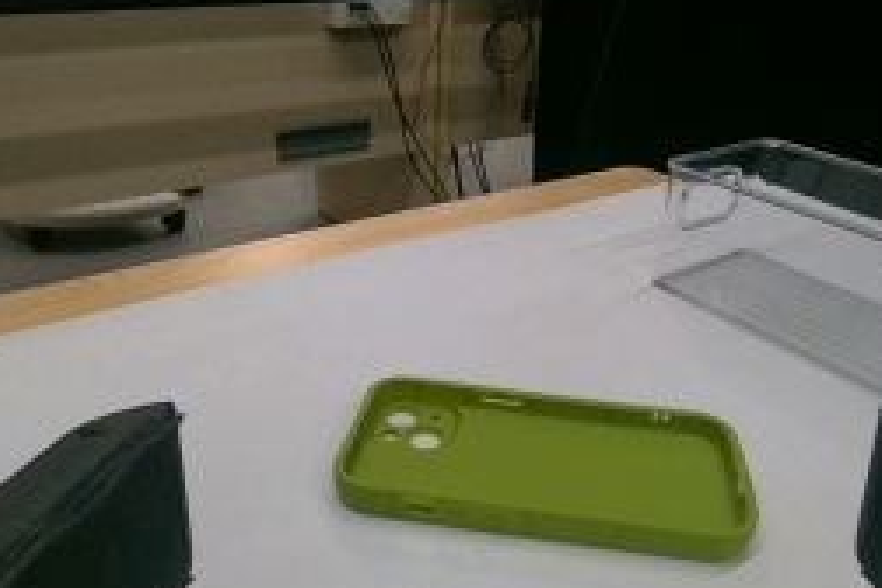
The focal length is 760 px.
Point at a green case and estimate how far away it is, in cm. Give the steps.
Pixel: (474, 456)
Endpoints: (346, 442), (752, 492)
Size in pixels = sqrt((752 - 346)^2 + (492 - 442)^2) = 409 px
Physical size: about 15.4 cm
Depth = focal length * physical size / size in pixels = 760 * 15.4 / 409 = 28.6 cm
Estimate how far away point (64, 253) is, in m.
1.898
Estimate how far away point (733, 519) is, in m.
0.277
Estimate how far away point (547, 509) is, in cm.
26.4
